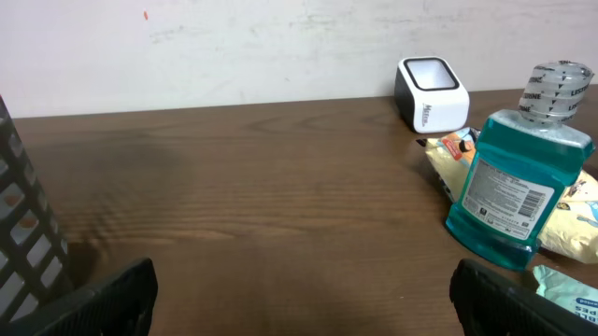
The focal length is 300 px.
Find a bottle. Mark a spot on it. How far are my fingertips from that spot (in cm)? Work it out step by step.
Where the fingertips would meet: pixel (298, 275), depth ≈ 9.5 cm
Bottle: pixel (533, 154), depth ≈ 22.2 cm
Forward = object depth − fingertip depth = 22.2 − 9.5 = 12.7 cm
Right of the fingertips ≈ 17.2 cm
Down from the fingertips ≈ -4.4 cm
Distance = √(forward² + right² + down²) = √(12.7² + 17.2² + (-4.4)²) = 21.8 cm
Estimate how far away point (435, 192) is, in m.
0.364
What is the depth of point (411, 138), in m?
0.470
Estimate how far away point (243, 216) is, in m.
0.341
